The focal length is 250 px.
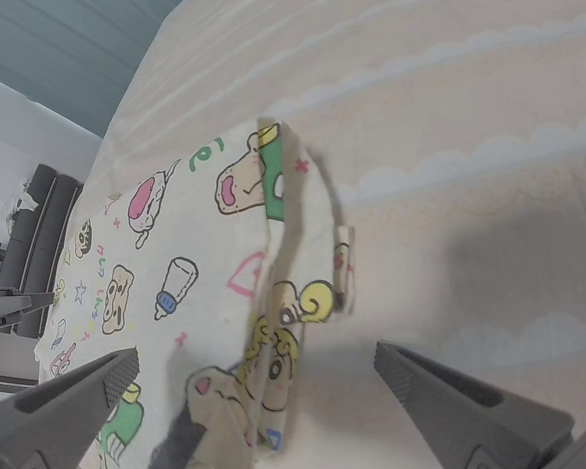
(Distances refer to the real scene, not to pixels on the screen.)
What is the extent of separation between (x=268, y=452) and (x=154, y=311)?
93 mm

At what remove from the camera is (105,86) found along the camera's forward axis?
1298 millimetres

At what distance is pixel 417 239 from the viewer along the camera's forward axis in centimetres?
10.5

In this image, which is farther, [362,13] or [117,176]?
[117,176]

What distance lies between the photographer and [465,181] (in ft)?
0.333

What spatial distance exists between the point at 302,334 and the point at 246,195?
0.227 ft

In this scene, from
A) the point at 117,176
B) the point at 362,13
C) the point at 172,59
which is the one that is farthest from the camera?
the point at 172,59

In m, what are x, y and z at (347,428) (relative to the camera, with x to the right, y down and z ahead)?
(0.025, 0.080, 0.090)

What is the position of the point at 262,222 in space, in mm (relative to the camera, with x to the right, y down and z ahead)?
(-13, -5, 106)

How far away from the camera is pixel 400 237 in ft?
0.358

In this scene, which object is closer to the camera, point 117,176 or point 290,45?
point 290,45

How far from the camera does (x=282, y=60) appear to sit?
0.655 ft

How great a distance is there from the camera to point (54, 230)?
4.203 feet

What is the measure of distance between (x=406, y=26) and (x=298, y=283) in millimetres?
189

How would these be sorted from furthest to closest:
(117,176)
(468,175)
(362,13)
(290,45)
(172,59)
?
1. (172,59)
2. (117,176)
3. (290,45)
4. (362,13)
5. (468,175)

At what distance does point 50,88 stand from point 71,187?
781 mm

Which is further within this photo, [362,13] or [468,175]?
[362,13]

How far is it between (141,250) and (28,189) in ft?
6.549

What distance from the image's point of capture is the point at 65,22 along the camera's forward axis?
790 mm

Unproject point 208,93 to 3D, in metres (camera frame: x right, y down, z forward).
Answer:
(-0.091, -0.161, 0.251)

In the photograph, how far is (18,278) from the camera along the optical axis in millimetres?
1013

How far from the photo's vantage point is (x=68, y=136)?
1408mm

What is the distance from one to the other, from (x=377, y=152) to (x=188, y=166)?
100mm
